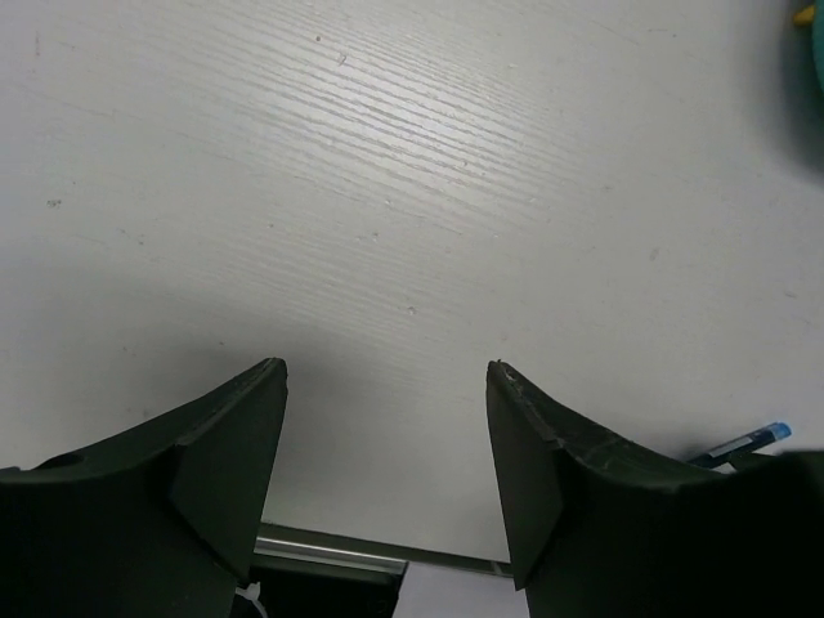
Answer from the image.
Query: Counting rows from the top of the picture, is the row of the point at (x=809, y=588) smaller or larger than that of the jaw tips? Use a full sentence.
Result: The row number is larger for the point at (x=809, y=588).
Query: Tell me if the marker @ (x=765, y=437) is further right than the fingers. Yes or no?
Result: yes
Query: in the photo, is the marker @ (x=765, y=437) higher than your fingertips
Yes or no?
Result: No.
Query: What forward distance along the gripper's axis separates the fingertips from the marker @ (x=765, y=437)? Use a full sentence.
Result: Counting only the direction the gripper points, the marker @ (x=765, y=437) is ahead of the jaw tips by 2.5 inches.
